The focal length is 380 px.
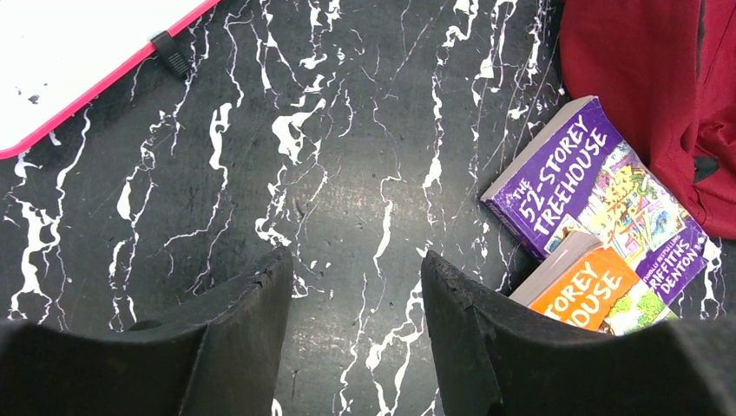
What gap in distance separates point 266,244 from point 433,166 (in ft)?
0.51

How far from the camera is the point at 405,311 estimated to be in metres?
0.32

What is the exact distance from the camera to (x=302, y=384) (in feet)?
0.97

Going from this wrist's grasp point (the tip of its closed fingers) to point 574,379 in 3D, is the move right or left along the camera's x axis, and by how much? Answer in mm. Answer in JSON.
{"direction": "right", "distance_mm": 30}

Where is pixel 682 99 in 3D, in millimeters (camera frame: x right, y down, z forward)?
(244, -85, 281)

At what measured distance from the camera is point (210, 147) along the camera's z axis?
28.6 centimetres

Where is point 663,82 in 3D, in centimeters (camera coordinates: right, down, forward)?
(23.4, -10.0, 28.6)

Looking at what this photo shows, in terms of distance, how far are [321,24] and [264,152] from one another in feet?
0.38

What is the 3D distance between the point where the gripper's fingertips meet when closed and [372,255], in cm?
16.2

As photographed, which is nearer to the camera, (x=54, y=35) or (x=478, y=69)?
(x=54, y=35)

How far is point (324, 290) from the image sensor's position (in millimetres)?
301

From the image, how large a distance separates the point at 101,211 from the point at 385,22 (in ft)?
0.88

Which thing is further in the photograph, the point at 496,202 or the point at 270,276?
the point at 496,202

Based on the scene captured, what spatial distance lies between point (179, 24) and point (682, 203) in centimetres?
44.4

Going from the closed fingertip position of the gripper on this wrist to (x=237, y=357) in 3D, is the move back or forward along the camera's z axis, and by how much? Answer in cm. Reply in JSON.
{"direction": "back", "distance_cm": 6.6}

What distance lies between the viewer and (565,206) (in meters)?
0.32

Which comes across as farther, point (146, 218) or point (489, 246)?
point (489, 246)

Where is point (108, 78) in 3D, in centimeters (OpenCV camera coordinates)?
(-16.8, -8.9, 24.7)

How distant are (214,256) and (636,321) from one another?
0.34 m

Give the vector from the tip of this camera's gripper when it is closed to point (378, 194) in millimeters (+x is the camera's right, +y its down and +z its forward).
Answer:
(17, -32, 164)

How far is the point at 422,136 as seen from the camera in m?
0.32

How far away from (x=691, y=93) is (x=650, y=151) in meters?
0.06

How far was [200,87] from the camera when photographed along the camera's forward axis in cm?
28.5

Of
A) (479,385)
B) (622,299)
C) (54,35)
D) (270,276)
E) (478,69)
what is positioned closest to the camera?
(479,385)

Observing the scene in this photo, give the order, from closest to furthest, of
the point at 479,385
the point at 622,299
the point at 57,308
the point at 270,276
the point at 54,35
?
the point at 479,385, the point at 270,276, the point at 54,35, the point at 57,308, the point at 622,299

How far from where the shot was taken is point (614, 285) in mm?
296

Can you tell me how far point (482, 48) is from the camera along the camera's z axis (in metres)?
0.34
